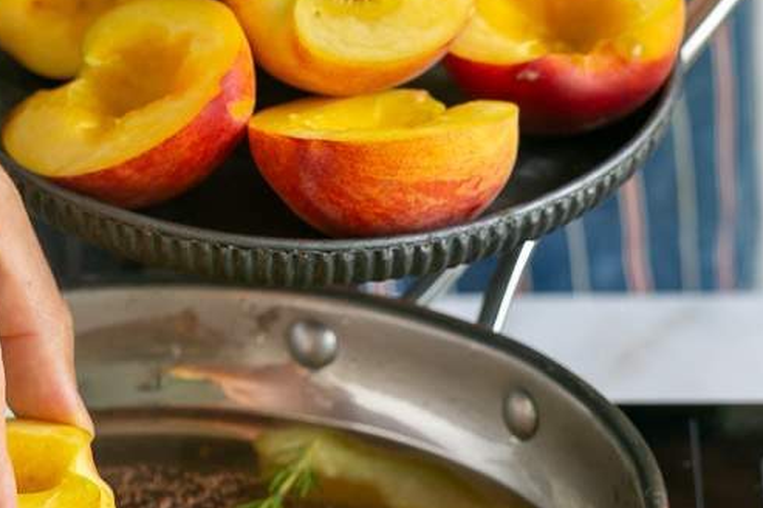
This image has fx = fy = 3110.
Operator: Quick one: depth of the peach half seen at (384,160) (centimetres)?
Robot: Close to 82.7 centimetres.
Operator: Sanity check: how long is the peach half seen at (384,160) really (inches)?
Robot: Around 2.7 inches long.
